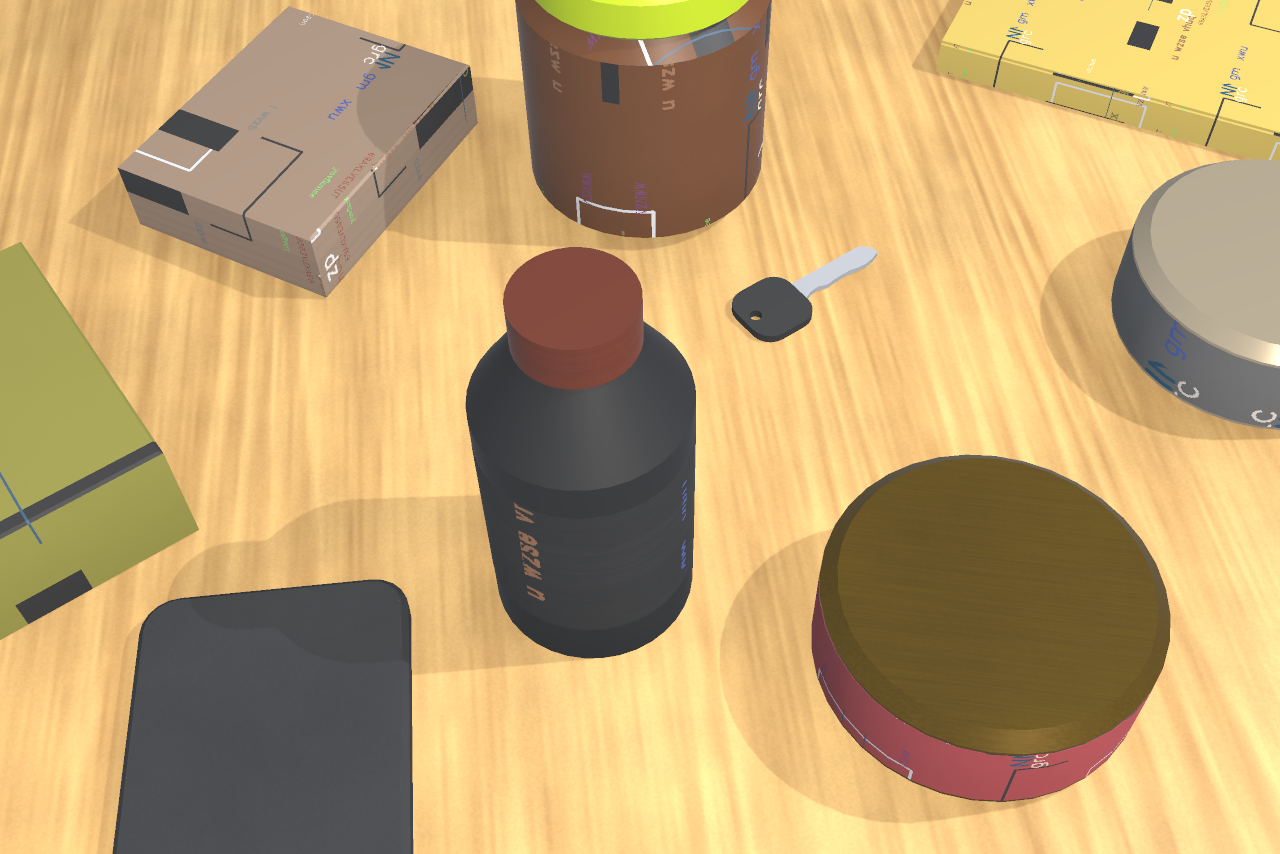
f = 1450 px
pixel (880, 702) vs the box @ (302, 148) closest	pixel (880, 702)
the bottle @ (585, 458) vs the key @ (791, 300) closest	the bottle
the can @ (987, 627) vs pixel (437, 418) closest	the can @ (987, 627)
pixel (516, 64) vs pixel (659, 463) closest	pixel (659, 463)
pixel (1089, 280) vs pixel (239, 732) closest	pixel (239, 732)
